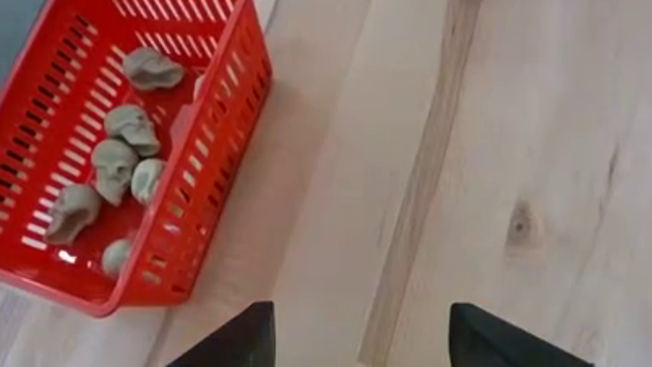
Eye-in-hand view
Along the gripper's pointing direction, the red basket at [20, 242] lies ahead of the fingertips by 14.1 cm.
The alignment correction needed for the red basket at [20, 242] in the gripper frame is 15.5 cm to the left and 3.6 cm down.
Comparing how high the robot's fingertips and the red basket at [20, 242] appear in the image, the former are lower.
